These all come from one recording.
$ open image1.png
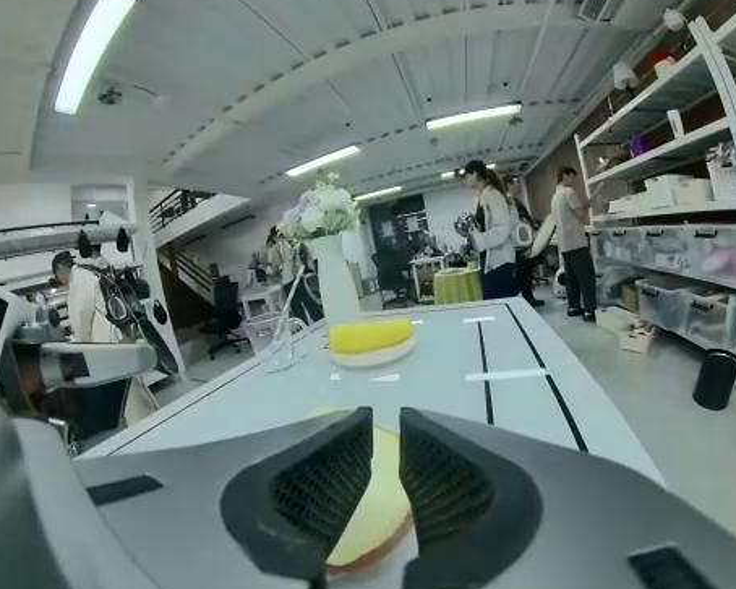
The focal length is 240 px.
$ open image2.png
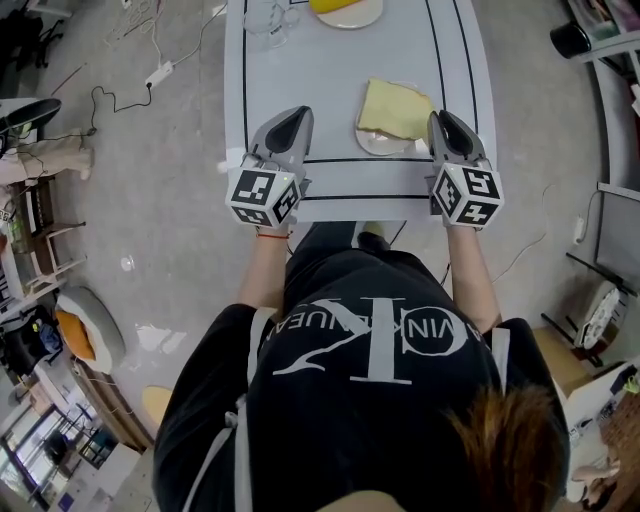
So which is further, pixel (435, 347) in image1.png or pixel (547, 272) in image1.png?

Between pixel (435, 347) in image1.png and pixel (547, 272) in image1.png, the more distant from the lens is pixel (547, 272) in image1.png.

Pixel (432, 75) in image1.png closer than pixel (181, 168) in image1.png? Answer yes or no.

Yes

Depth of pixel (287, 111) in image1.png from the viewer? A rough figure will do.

Measured from the camera, pixel (287, 111) in image1.png is 250 centimetres away.

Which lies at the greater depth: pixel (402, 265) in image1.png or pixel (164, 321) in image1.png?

Comparing pixel (164, 321) in image1.png and pixel (402, 265) in image1.png, the more distant object is pixel (402, 265) in image1.png.

